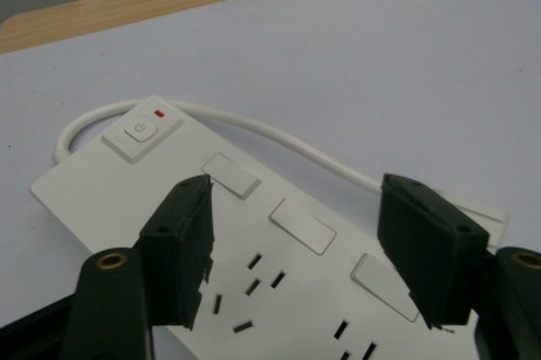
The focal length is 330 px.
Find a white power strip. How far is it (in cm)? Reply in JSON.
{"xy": [307, 300], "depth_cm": 13.4}
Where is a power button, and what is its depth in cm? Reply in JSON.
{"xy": [140, 129], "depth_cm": 17.8}
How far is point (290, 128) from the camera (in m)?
0.21
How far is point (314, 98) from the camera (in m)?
0.23
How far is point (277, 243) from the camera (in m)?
0.15
